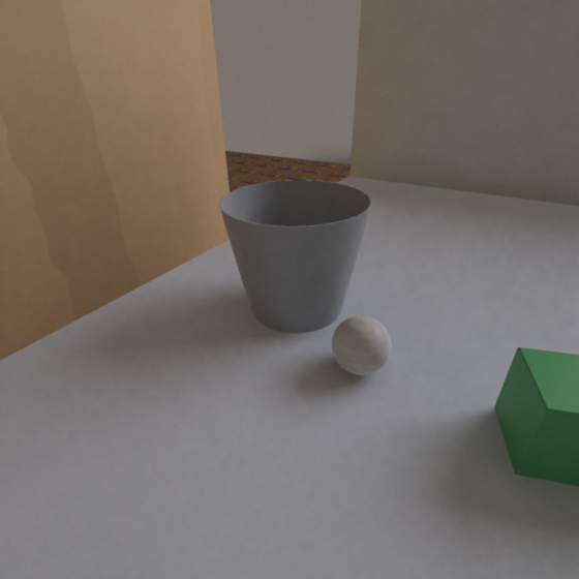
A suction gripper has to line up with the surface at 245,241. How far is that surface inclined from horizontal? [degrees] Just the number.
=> 81
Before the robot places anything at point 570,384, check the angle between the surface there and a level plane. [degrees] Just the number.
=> 0
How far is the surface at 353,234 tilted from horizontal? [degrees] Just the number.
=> 81
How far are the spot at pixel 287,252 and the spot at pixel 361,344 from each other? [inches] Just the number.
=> 3.2
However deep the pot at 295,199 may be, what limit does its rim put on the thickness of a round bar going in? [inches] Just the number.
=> 4.7
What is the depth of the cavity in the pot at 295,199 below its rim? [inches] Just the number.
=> 3.8
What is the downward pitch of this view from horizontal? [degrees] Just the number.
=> 31
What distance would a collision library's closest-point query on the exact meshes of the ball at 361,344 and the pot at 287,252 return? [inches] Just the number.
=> 1.1
